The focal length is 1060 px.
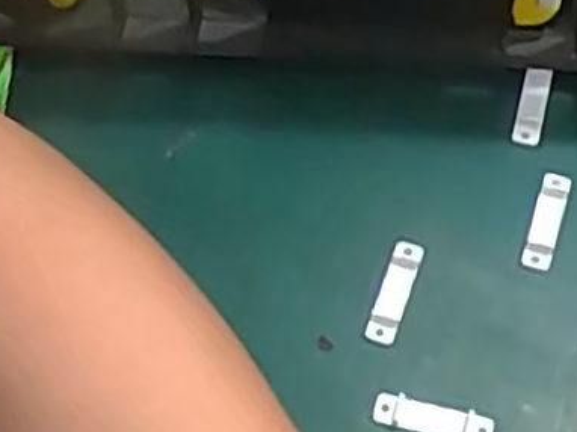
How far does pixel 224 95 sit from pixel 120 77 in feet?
0.131

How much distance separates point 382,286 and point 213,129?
0.088 meters

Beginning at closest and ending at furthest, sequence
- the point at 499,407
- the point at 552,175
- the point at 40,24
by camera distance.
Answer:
the point at 499,407
the point at 552,175
the point at 40,24

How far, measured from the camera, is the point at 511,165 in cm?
37.1

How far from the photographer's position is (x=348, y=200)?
36.5 cm

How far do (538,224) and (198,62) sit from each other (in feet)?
0.449

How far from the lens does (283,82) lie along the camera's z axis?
0.387 metres

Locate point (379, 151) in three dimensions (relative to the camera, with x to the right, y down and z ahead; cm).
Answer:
(3.2, -2.3, 37.3)

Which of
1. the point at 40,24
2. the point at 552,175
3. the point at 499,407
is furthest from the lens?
the point at 40,24

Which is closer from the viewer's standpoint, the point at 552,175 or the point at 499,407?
the point at 499,407

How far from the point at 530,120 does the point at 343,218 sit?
77mm

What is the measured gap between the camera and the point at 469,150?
1.228ft

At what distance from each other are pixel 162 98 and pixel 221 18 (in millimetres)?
37

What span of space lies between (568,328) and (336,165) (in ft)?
0.320

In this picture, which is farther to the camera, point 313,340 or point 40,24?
point 40,24

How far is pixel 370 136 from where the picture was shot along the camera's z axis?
377mm

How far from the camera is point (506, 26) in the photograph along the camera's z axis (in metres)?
0.380

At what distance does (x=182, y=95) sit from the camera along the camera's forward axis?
390 millimetres

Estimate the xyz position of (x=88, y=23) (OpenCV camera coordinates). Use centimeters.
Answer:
(-7.5, -7.2, 40.2)

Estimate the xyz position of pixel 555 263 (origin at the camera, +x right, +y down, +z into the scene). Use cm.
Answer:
(9.0, 1.6, 35.3)

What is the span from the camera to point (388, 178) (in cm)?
36.7

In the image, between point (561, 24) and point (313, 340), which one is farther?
point (561, 24)

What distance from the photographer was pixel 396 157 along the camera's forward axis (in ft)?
1.220
